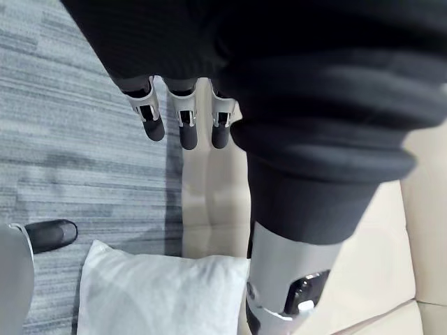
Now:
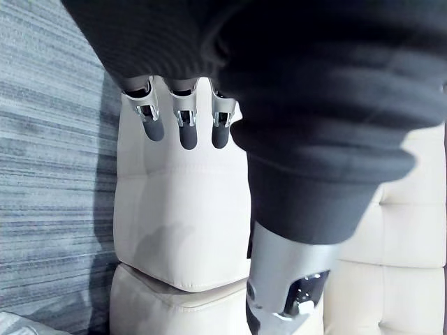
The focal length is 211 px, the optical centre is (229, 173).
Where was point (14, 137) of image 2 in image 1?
[105, 204]
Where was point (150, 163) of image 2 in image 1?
[212, 217]
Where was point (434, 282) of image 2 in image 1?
out of view
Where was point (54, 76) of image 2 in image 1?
[132, 149]
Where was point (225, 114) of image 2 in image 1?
on the gripper
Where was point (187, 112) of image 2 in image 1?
on the gripper
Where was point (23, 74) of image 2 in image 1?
[110, 152]
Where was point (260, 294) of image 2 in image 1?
on the gripper
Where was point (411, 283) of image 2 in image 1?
out of view
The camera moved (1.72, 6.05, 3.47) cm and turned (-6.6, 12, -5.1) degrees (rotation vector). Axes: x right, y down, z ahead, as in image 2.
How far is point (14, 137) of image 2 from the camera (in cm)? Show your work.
Same point in image 1: (105, 204)
Lens distortion: small
With the camera's turn undone = (105, 204) rotated by (6.6, -12, 5.1) degrees = (36, 167)
Shift in y = 167 - 137 = 30 px
Pixels from centre = 167 - 173 = -6 px
Depth = (focal length * move down - pixels from centre * move ahead) / shift = (211 * 6.05 - (-6) * 3.47) / 30 = (1276.55 - (-20.82)) / 30 = 1297.37 / 30 = 43.2 cm
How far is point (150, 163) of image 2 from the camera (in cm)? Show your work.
Same point in image 1: (212, 217)
Lens distortion: small
With the camera's turn undone = (212, 217) rotated by (6.6, -12, 5.1) degrees = (164, 190)
Shift in y = 190 - 163 = 27 px
Pixels from centre = 190 - 173 = 17 px
Depth = (focal length * move down - pixels from centre * move ahead) / shift = (211 * 6.05 - 17 * 3.47) / 27 = (1276.55 - 58.99) / 27 = 1217.56 / 27 = 45.1 cm
